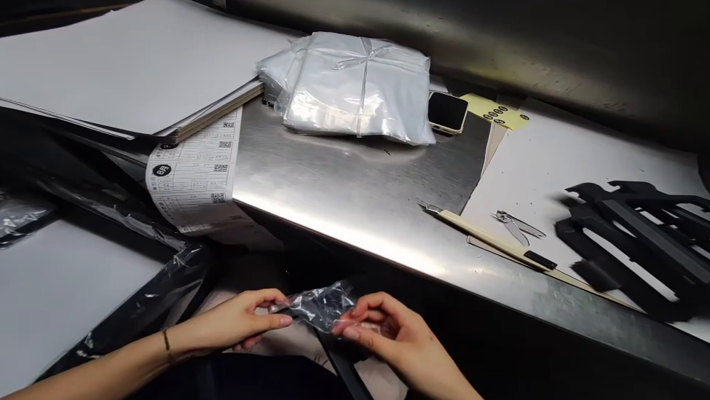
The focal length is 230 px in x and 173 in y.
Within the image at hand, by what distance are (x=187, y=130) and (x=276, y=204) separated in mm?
158

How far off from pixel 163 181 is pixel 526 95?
27.42 inches

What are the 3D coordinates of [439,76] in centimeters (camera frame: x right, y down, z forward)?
(17.9, -35.7, 52.8)

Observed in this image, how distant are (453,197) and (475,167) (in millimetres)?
91

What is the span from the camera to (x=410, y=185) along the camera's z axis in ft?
1.008

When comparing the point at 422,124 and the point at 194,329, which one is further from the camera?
the point at 422,124

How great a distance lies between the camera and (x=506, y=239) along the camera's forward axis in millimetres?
288

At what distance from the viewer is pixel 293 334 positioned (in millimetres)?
348

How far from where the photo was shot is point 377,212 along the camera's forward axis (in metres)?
0.269

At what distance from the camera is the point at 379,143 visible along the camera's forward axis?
0.351m

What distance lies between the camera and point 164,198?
0.729 ft

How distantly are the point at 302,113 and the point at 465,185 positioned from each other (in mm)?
252

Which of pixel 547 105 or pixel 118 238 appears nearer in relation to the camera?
pixel 118 238

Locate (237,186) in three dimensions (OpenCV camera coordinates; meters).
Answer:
(-0.130, -0.020, 0.237)

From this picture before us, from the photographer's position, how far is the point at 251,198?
0.233 m

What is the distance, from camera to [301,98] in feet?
0.998

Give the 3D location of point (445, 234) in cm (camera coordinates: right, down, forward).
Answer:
(9.6, 5.0, 27.5)

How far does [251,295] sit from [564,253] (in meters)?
0.350

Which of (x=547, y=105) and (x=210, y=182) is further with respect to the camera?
(x=547, y=105)

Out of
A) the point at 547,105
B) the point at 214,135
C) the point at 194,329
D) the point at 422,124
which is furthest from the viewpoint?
the point at 547,105

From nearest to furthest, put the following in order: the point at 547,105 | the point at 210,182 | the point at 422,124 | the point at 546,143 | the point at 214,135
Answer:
the point at 210,182 < the point at 214,135 < the point at 422,124 < the point at 546,143 < the point at 547,105

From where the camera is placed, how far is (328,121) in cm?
31.0

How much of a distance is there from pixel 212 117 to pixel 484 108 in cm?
49.5
